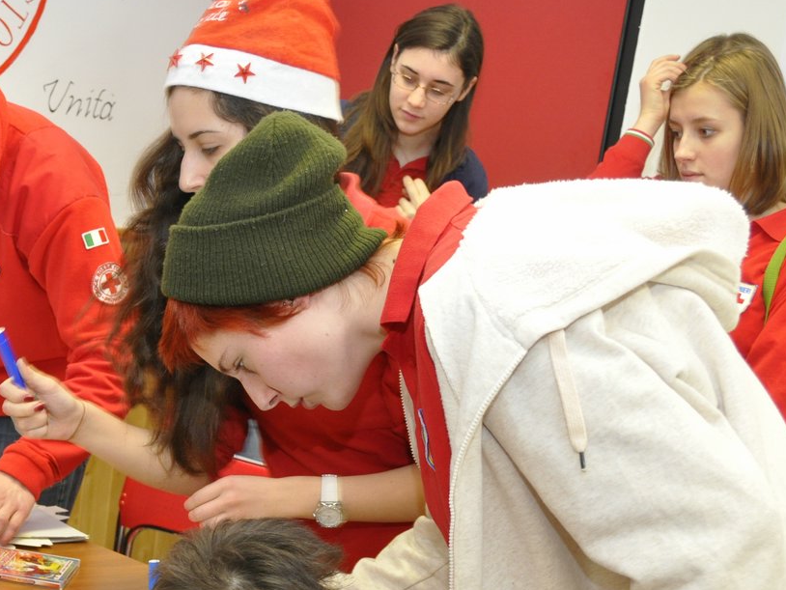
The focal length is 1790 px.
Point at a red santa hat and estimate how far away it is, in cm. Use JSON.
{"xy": [266, 50], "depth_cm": 247.4}
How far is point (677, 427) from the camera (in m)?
1.687
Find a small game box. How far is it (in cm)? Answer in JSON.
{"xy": [27, 567], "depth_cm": 251.8}
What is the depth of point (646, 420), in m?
1.688
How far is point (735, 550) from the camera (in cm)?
168.0
